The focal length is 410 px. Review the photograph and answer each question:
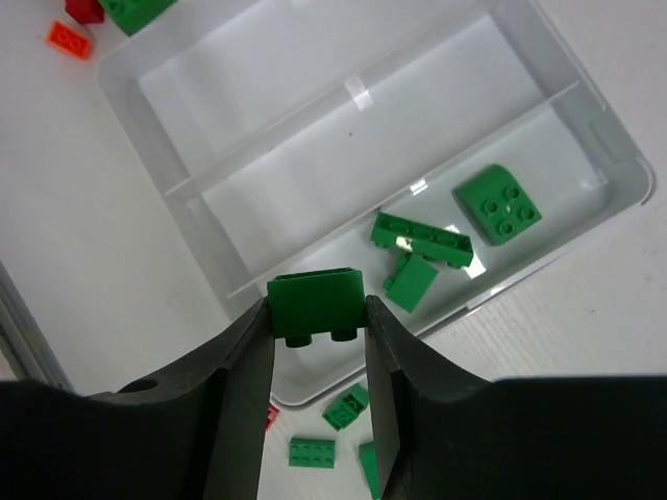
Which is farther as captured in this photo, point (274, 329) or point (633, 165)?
point (633, 165)

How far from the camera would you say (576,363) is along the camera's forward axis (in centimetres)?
28.1

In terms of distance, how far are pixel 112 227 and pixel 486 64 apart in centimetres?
29.6

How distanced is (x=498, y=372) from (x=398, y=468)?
0.244 meters

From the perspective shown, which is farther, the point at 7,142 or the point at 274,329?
the point at 7,142

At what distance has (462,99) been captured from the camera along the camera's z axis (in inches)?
11.28

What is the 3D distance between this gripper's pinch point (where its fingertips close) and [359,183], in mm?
159

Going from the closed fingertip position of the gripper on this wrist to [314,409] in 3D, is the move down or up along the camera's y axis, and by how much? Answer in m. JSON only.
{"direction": "down", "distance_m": 0.092}

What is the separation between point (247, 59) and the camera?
0.301 meters

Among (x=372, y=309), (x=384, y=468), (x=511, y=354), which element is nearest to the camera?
(x=384, y=468)

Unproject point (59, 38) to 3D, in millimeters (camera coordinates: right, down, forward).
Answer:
(-201, -157, 297)

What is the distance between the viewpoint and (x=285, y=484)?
0.292 meters

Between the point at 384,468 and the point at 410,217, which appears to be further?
the point at 410,217

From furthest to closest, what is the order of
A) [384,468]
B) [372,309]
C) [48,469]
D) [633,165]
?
[633,165] → [372,309] → [384,468] → [48,469]

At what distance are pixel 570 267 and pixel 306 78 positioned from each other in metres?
0.229

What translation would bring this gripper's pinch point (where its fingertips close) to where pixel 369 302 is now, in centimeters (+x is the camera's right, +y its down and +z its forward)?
(1.6, -0.3, -1.5)

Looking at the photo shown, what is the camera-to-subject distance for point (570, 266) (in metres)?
0.284

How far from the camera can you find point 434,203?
28.5 centimetres

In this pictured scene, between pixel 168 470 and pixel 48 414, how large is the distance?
0.028 meters

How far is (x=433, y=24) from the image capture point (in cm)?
28.8

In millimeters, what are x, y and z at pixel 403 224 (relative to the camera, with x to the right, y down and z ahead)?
(44, -18, 265)

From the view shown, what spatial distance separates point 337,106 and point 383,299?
5.53 inches

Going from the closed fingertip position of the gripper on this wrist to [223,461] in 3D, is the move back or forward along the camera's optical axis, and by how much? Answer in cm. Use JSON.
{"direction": "back", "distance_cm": 7.3}

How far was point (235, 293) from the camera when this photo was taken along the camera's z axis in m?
0.266

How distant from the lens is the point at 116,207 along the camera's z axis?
307mm

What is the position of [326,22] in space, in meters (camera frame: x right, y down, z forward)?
(-0.006, -0.168, 0.297)

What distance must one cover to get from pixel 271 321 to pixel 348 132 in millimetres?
196
